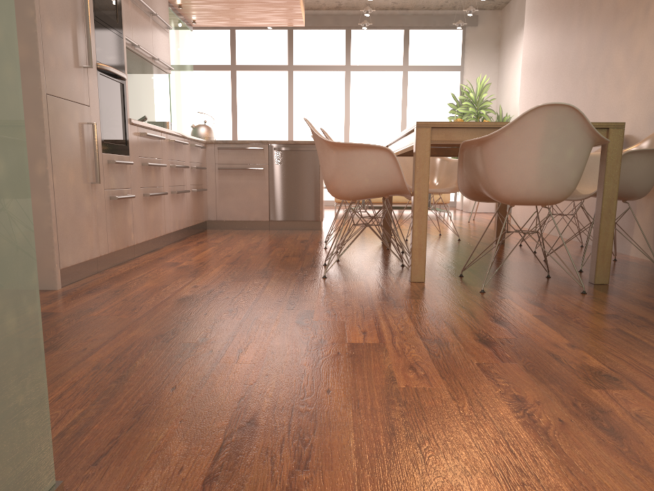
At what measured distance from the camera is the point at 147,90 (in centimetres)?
668

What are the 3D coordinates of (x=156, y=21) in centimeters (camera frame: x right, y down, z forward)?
(-155, -202, 572)

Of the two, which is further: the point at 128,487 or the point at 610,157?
the point at 610,157

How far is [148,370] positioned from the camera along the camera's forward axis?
168cm

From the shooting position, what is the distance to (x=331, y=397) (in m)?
1.49

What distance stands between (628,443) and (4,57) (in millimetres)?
1318

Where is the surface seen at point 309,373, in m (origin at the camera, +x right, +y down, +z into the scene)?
(-0.05, 0.36, 1.68)

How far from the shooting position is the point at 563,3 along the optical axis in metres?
6.02

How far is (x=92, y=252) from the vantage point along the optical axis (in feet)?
10.9

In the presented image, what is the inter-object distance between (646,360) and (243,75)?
1027cm

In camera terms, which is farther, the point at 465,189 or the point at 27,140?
the point at 465,189

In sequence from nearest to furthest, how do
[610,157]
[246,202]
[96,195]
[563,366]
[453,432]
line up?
1. [453,432]
2. [563,366]
3. [610,157]
4. [96,195]
5. [246,202]

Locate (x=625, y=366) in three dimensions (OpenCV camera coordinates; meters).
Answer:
(0.87, 0.35, 1.78)

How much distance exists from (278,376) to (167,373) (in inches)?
12.2

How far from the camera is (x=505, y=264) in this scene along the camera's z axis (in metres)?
3.91

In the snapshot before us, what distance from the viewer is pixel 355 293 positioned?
9.43 ft

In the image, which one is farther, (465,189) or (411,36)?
(411,36)

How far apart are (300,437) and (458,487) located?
0.35m

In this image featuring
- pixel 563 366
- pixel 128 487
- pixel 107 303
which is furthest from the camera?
pixel 107 303

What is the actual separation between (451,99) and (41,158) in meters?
9.36

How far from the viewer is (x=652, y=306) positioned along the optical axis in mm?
2636

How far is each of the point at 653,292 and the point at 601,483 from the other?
219 cm

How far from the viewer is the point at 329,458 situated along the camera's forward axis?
1152 millimetres
